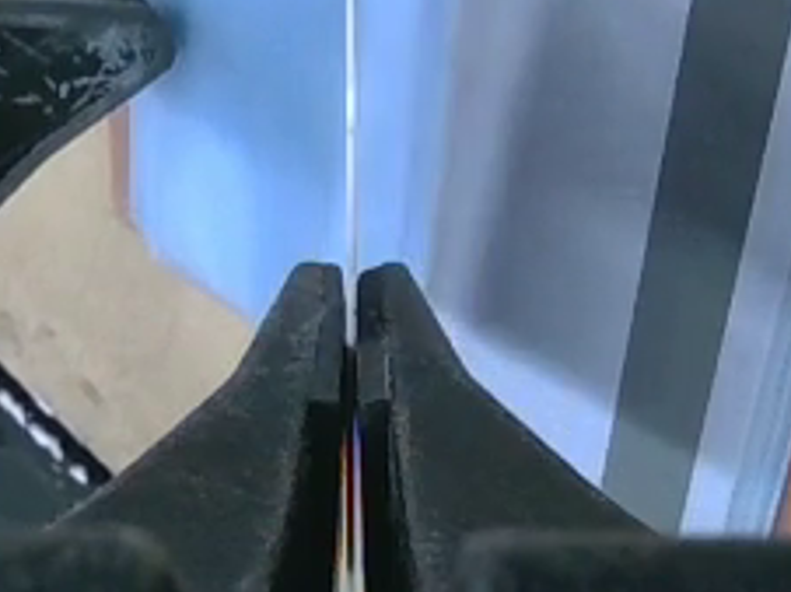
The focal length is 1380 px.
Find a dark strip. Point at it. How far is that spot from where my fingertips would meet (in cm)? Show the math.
Where the fingertips would meet: pixel (351, 291), depth ≈ 15.0 cm
Dark strip: pixel (740, 19), depth ≈ 15.5 cm
Ahead = object depth − fingertip depth = 15.5 − 15.0 = 0.5 cm
Right of the fingertips ≈ 4.4 cm
Down from the fingertips ≈ -3.0 cm
Total distance = √(ahead² + right² + down²) = √(0.5² + 4.4² + (-3.0)²) = 5.3 cm
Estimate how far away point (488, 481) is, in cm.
8.7
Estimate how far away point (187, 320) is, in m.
0.274
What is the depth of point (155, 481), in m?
0.087
